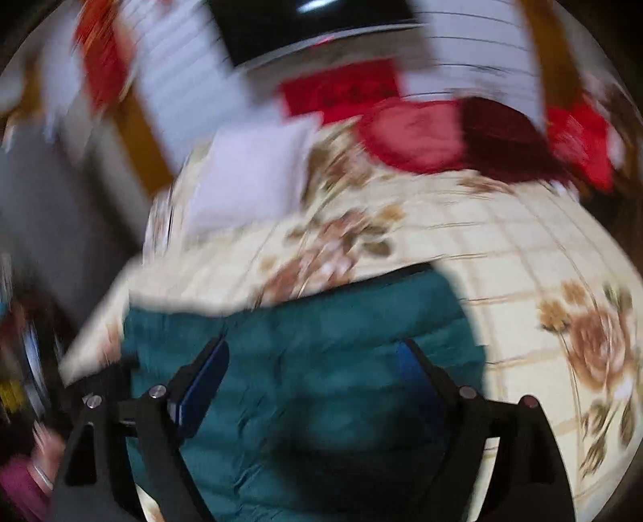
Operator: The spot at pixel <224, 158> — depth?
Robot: 26.8 inches
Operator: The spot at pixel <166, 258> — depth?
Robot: 27.4 inches
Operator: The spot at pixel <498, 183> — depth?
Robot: 20.6 inches
